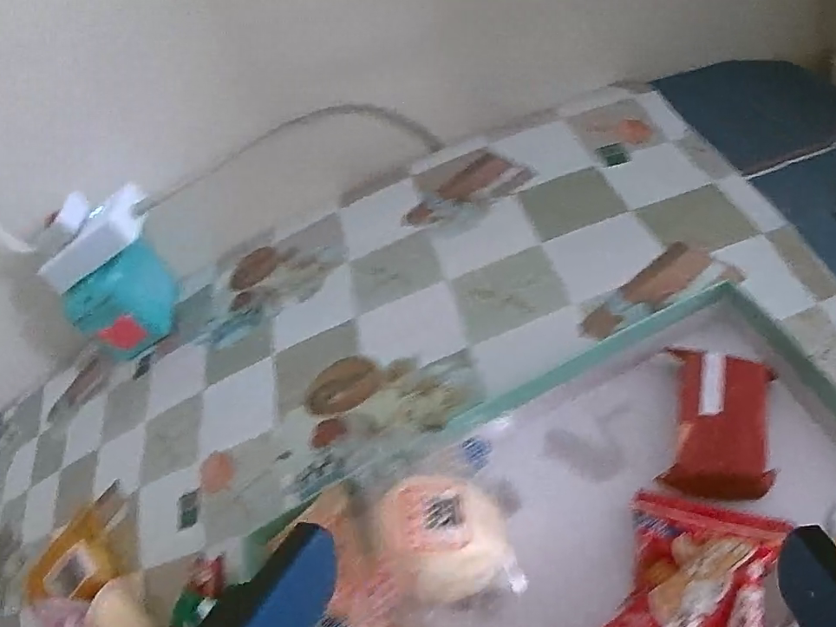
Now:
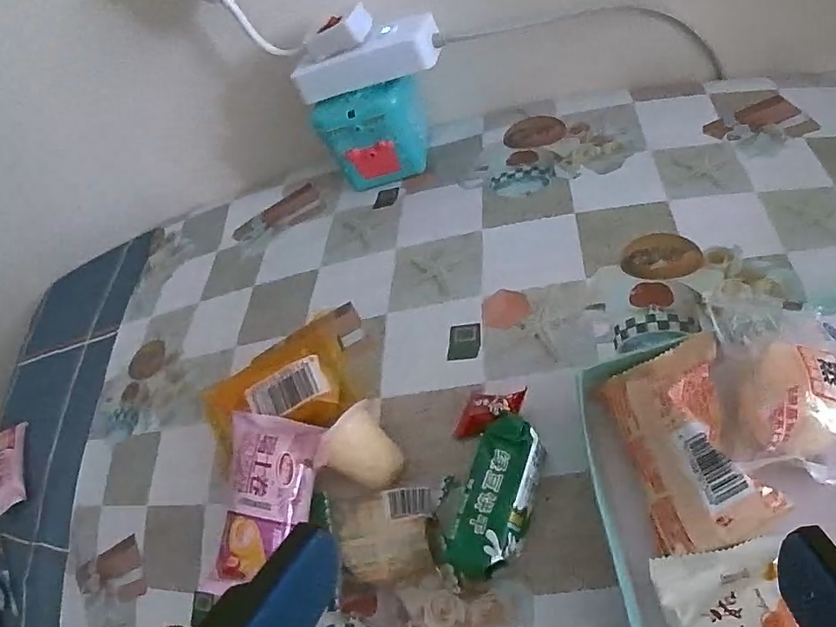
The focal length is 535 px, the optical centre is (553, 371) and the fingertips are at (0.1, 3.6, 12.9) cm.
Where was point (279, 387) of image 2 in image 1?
[63, 572]
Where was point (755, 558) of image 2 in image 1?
out of view
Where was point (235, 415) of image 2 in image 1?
[37, 602]
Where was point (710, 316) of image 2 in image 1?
[362, 454]
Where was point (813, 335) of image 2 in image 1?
[439, 464]
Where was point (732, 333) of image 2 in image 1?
[372, 474]
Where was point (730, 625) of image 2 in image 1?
out of view
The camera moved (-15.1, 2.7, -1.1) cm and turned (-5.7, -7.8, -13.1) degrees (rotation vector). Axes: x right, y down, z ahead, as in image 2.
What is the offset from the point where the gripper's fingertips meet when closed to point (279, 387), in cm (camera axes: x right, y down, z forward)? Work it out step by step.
Match in image 1: (63, 572)
Lens distortion: too large to triangulate
Depth by eye ≈ 28.3 cm
Right of the camera ≈ -16.0 cm
Down from the camera ≈ 0.9 cm
Offset = (right, down, depth) − fingertips = (-16.0, 0.9, 28.3) − (0.1, 3.6, 12.9) = (-16.1, -2.7, 15.4) cm
Would the fingertips close on that exact spot? no
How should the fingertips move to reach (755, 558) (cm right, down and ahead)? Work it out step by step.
Match in image 1: out of view, so can't triangulate
Depth by eye ≈ 21.7 cm
Right of the camera ≈ 9.1 cm
Down from the camera ≈ 8.4 cm
Offset = (right, down, depth) − fingertips = (9.1, 8.4, 21.7) − (0.1, 3.6, 12.9) = (9.0, 4.8, 8.8) cm
Would the fingertips close on that exact spot? no
